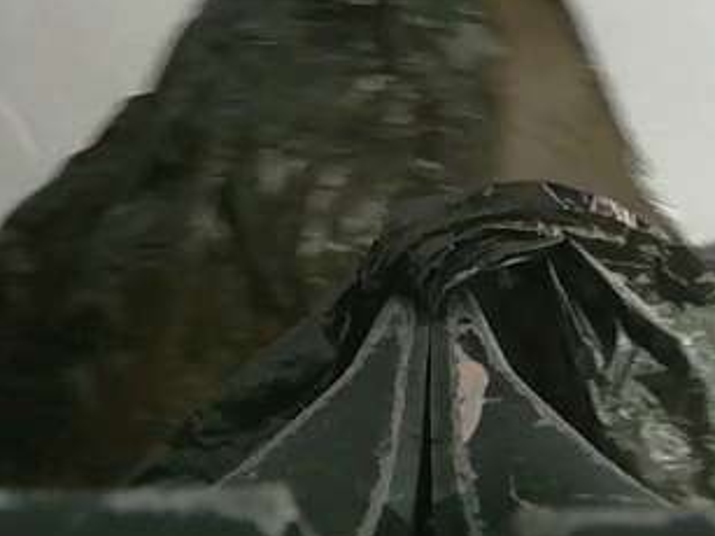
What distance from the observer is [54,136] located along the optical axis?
1.929 feet

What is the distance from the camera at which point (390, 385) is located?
4.06 inches

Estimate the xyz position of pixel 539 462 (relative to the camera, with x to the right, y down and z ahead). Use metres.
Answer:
(0.015, 0.016, 0.082)

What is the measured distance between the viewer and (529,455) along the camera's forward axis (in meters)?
0.08

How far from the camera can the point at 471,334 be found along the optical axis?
4.70 inches

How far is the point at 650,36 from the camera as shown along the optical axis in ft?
1.89

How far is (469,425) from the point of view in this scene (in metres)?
0.09

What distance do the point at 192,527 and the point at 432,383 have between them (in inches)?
2.79

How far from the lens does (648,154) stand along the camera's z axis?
0.61 meters

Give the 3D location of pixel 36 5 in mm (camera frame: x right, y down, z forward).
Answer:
(-174, -143, 552)

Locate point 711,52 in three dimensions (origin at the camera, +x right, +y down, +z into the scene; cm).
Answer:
(21.4, -13.0, 58.3)

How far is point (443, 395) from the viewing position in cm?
10.0

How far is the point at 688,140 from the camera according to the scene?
61.1cm

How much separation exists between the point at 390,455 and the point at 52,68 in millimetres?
528
